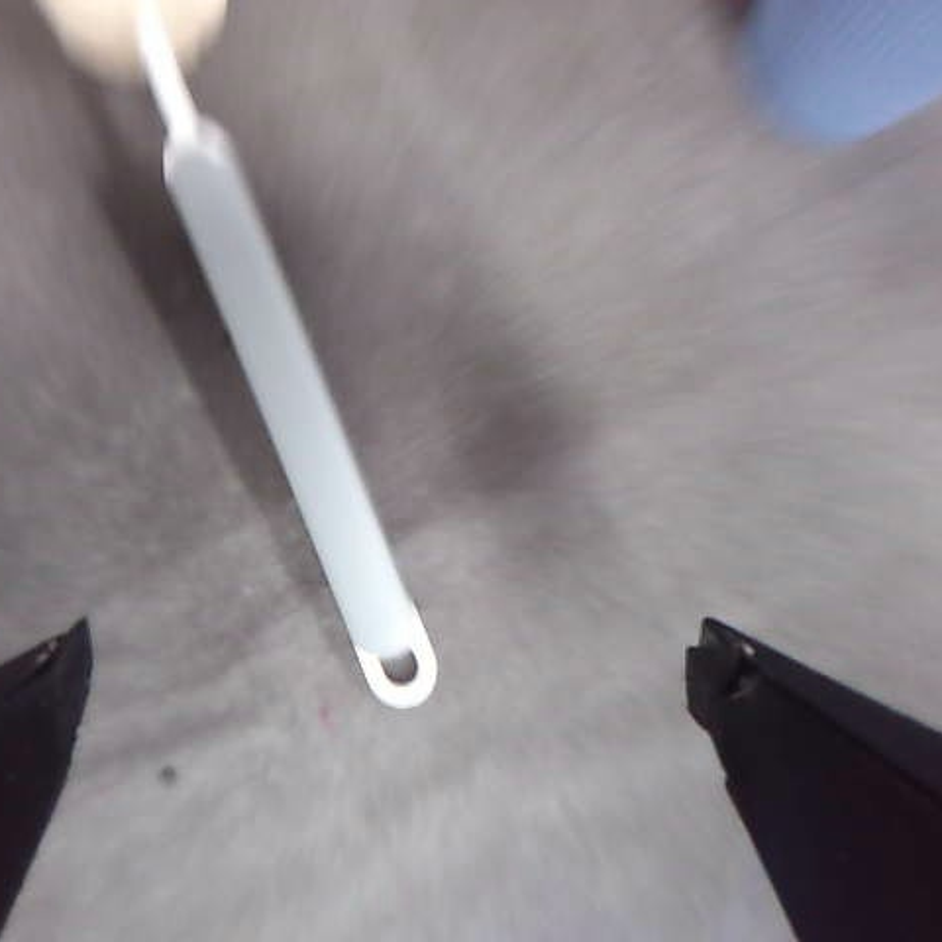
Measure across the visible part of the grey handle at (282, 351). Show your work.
Real size ≈ 2.1 cm
Edges: (242, 368), (309, 341)
Apparent size = √((309 − 242)² + (368 − 341)²) = 72 px
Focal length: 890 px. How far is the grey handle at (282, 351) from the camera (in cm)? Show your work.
Distance = focal length × real size / apparent size = 890 × 2.1 / 72 = 26.0 cm
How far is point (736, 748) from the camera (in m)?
0.121
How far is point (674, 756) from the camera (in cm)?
25.0
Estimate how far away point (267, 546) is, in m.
0.249
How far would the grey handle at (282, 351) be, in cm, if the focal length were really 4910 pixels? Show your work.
Distance = focal length × real size / apparent size = 4910 × 2.1 / 72 = 143.2 cm
